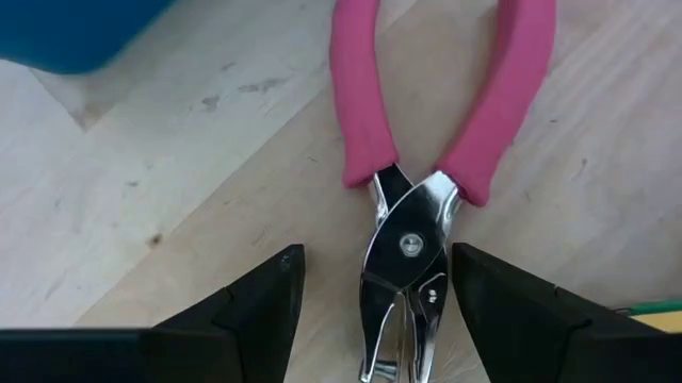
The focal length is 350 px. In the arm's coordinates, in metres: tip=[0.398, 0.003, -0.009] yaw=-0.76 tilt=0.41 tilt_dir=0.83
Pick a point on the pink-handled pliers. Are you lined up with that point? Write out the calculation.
Pink-handled pliers: at (410, 230)
Going straight down, the gripper lands at: (375, 255)
Gap right in the picture ≈ 0.010 m
Gap up in the picture ≈ 0.008 m
Picture right, in the arm's axes = (cos(yaw), sin(yaw)) = (cos(-0.76), sin(-0.76)) = (0.725, -0.689)
Picture up, in the arm's axes = (-sin(yaw), cos(yaw)) = (0.689, 0.725)
Move = gap right × picture right + gap up × picture up = 0.010 × (0.725, -0.689) + 0.008 × (0.689, 0.725) = (0.013, -0.001) m
Target = tip + move = (0.398, 0.003) + (0.013, -0.001) = (0.411, 0.002) m
Distance to move = √(0.013² + (-0.001)²) = 0.013 m
Lined up (within 0.02 m)? 0.013 < 0.02, so yes
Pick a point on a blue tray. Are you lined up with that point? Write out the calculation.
Blue tray: at (74, 31)
Going straight down, the gripper lands at: (375, 255)
Gap right in the picture ≈ -0.090 m
Gap up in the picture ≈ 0.067 m
Picture right, in the arm's axes = (cos(yaw), sin(yaw)) = (cos(-0.76), sin(-0.76)) = (0.725, -0.689)
Picture up, in the arm's axes = (-sin(yaw), cos(yaw)) = (0.689, 0.725)
Move = gap right × picture right + gap up × picture up = -0.090 × (0.725, -0.689) + 0.067 × (0.689, 0.725) = (-0.019, 0.111) m
Target = tip + move = (0.398, 0.003) + (-0.019, 0.111) = (0.379, 0.114) m
Distance to move = √((-0.019)² + 0.111²) = 0.113 m
Lined up (within 0.02 m)? 0.113 ≥ 0.02, so no
